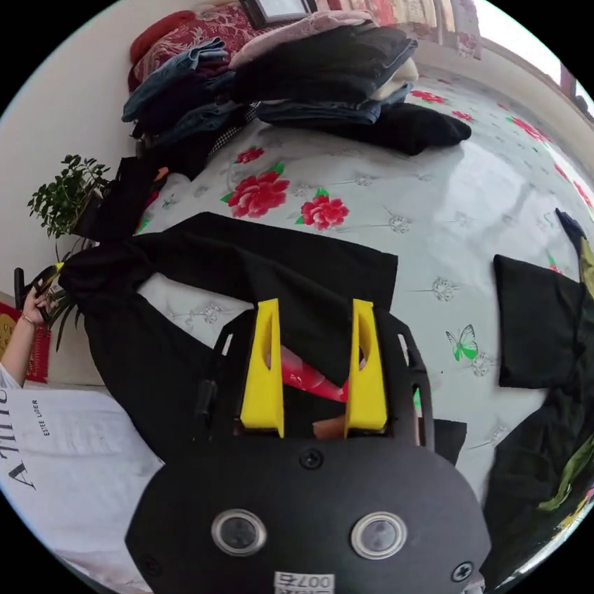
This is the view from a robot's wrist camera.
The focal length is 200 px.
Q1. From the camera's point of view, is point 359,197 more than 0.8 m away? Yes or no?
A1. no

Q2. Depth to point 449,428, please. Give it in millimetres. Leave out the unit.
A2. 193

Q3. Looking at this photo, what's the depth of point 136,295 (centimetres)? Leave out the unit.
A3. 43.7

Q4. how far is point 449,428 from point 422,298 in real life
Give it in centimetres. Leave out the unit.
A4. 20.5

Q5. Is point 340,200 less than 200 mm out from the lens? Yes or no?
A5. no

